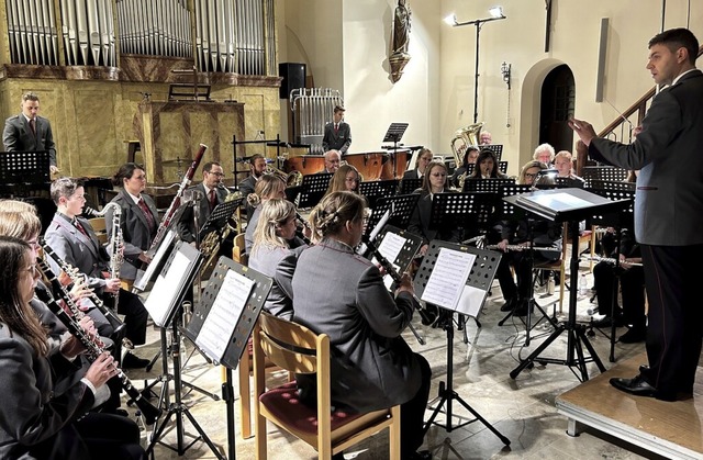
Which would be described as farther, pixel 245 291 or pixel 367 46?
pixel 367 46

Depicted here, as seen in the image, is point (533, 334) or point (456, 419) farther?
point (533, 334)

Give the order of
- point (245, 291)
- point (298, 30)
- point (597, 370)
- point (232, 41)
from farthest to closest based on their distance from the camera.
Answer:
point (298, 30) > point (232, 41) > point (597, 370) > point (245, 291)

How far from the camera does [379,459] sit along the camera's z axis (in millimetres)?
2809

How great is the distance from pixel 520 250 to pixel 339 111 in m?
4.94

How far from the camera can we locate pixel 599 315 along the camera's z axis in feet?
15.5

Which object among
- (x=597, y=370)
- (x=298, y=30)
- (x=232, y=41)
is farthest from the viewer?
(x=298, y=30)

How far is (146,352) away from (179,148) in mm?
4665

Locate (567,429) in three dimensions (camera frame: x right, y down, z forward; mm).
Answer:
(1112, 1030, 3049)

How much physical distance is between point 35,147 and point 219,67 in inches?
144

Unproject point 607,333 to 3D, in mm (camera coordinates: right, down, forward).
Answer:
(1910, 769, 4406)

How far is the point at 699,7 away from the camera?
8.03 m

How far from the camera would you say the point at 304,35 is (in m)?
11.4

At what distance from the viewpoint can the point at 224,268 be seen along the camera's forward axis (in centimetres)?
232

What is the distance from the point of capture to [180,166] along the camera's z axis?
833 centimetres

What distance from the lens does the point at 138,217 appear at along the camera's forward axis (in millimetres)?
4324

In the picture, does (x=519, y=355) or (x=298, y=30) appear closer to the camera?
(x=519, y=355)

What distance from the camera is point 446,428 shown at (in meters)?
3.03

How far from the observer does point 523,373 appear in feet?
12.3

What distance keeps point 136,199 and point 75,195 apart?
35.2 inches

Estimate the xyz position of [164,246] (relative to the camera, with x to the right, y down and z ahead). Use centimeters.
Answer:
(-94, 8, 296)

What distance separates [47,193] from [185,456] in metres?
4.00

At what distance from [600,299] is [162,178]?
589 cm
